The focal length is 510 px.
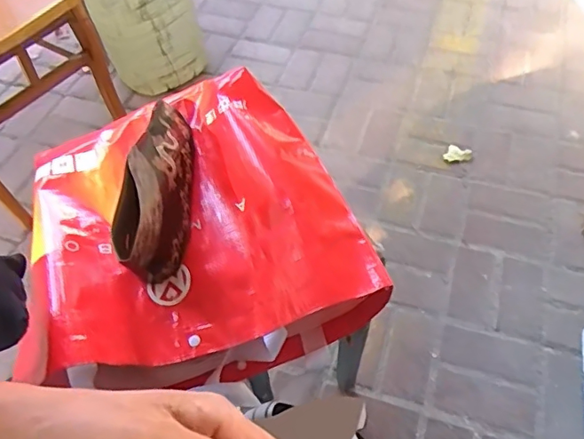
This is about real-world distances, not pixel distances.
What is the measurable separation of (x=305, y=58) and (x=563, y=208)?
0.79 metres

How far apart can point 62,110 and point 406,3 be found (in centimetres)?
102.4

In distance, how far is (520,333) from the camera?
1.00m

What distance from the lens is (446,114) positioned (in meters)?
1.33

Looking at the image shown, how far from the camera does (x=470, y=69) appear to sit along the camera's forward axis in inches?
55.19

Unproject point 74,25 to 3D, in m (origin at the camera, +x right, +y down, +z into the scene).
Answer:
(-0.445, -0.398, 1.049)

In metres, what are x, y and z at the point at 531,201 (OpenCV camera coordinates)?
(0.551, -0.042, 1.177)

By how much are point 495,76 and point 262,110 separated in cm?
99.5

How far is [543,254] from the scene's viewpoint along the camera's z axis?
3.625 feet

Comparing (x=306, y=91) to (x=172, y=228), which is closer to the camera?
(x=172, y=228)

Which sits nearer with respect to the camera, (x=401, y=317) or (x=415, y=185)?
(x=401, y=317)

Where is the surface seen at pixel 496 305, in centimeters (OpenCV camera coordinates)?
(41.6, 17.4, 104.1)

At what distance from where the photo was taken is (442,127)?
4.299 feet

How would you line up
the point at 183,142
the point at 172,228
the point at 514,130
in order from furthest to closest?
the point at 514,130, the point at 183,142, the point at 172,228

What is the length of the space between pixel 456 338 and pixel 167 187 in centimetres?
70.0

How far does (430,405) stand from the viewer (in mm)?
947

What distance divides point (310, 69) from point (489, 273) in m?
0.74

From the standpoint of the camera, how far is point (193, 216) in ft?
1.91

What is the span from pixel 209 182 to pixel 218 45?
39.25 inches

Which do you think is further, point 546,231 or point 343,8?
point 343,8

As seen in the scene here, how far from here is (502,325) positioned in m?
1.01

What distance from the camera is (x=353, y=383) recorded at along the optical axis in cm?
95.7

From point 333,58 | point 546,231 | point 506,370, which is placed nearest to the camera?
point 506,370
